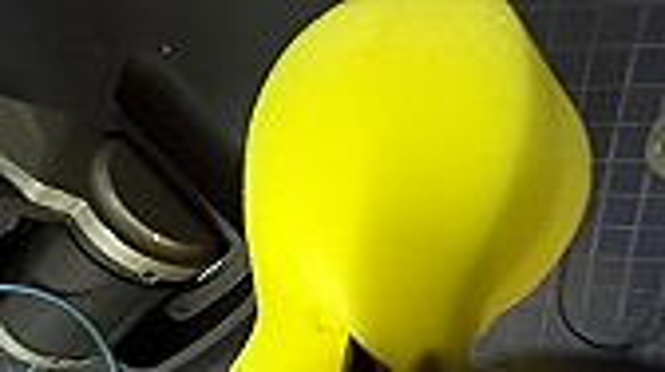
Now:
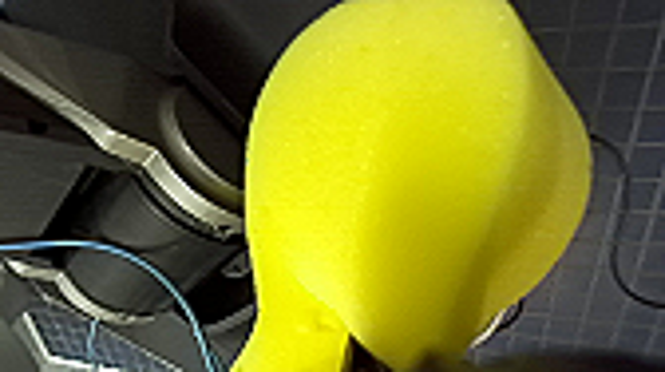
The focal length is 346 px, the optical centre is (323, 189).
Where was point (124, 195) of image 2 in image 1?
[55, 243]
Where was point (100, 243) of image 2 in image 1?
[27, 286]
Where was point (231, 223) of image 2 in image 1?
[156, 270]
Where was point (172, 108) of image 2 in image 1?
[105, 162]
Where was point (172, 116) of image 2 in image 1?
[104, 170]
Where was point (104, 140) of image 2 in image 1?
[33, 192]
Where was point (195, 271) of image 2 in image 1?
[125, 315]
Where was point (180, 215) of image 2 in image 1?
[106, 262]
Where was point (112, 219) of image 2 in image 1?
[43, 265]
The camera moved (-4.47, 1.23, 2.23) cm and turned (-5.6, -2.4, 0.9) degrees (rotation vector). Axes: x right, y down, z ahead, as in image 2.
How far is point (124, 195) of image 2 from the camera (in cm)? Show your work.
Match in image 1: (55, 243)
Lens distortion: small
With the camera's turn undone = (55, 243) rotated by (5.6, 2.4, -0.9) degrees = (81, 212)
Disparity in x = 81 − 124 = -43 px
Pixels from centre = 81 − 323 = -242 px
Depth = (focal length × move right − pixels from centre × move ahead) ÷ disparity = (346 × (-4.47) − (-242) × 2.23) ÷ (-43) = (-1546.62 − (-539.66)) ÷ (-43) = -1006.96 ÷ (-43) = 23.4 cm
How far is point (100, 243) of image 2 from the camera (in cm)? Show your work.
Match in image 1: (27, 286)
Lens distortion: small
With the camera's turn undone = (27, 286) rotated by (5.6, 2.4, -0.9) degrees = (59, 252)
Disparity in x = 59 − 100 = -41 px
Pixels from centre = 59 − 323 = -264 px
Depth = (focal length × move right − pixels from centre × move ahead) ÷ disparity = (346 × (-4.47) − (-264) × 2.23) ÷ (-41) = (-1546.62 − (-588.72)) ÷ (-41) = -957.9 ÷ (-41) = 23.4 cm
